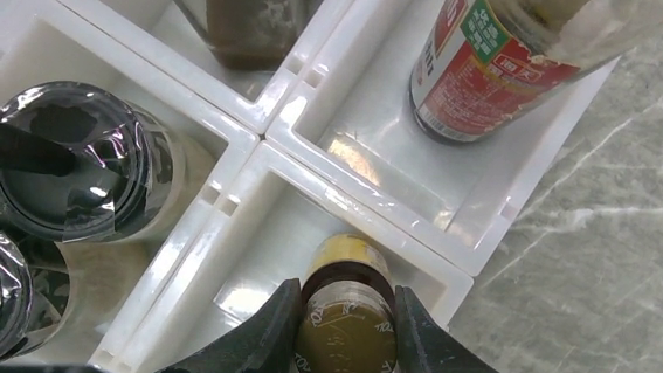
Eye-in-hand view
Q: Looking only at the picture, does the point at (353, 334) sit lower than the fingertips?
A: Yes.
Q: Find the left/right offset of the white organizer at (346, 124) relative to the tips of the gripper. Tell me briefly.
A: Approximately 0.013 meters to the left.
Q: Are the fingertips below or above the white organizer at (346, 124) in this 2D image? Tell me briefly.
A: In the 2D image, the fingertips are below the white organizer at (346, 124).
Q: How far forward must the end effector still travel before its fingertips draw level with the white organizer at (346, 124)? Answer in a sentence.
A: It's 0.158 meters.
